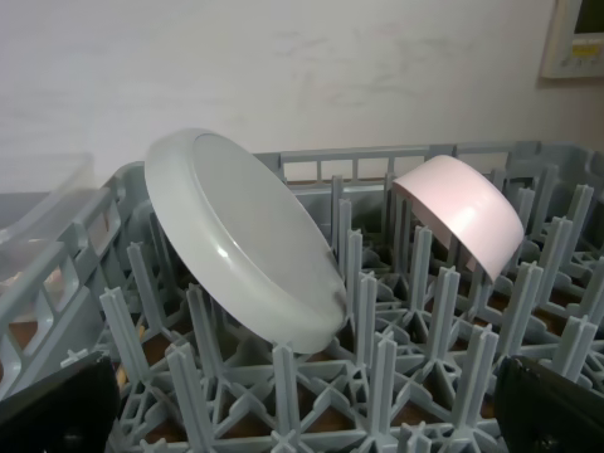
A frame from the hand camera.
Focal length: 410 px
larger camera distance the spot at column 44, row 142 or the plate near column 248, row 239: the spot at column 44, row 142
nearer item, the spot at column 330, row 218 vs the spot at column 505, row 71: the spot at column 330, row 218
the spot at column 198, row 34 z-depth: 54cm
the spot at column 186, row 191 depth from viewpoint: 22cm
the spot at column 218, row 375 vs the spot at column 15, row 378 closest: the spot at column 15, row 378
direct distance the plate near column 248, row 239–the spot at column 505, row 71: 51cm
